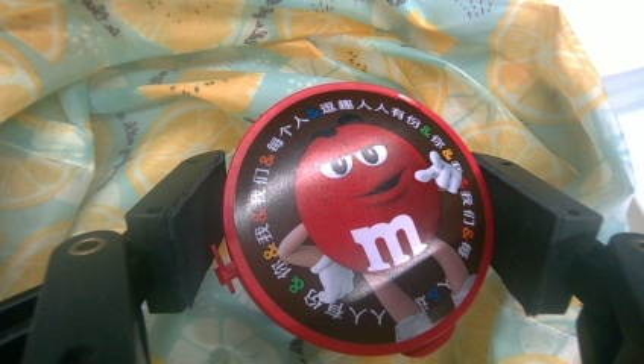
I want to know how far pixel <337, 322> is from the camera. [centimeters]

7.1 cm

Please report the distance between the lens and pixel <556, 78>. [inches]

4.5 in

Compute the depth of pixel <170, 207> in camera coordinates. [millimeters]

70 mm

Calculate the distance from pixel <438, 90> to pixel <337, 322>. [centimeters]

11.1 cm

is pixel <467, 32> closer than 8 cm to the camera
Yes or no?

no

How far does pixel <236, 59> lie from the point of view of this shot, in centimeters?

14.4 cm

